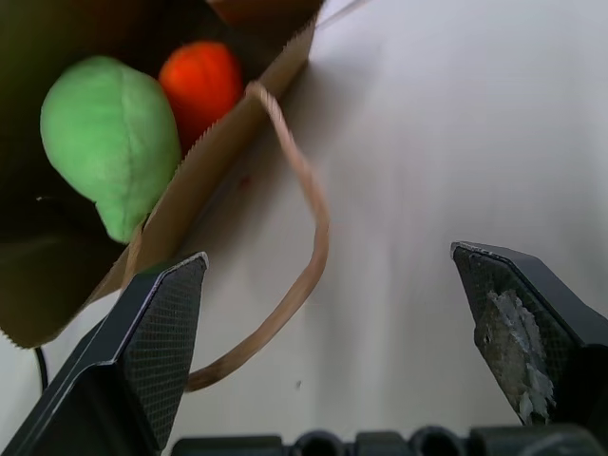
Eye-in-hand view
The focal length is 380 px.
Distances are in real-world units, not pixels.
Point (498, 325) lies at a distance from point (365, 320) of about seven centimetres.
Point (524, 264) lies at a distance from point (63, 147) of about seventeen centimetres.
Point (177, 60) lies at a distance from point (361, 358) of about seventeen centimetres.
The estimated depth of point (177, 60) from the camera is nineteen centimetres.
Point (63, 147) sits sixteen centimetres from the camera.
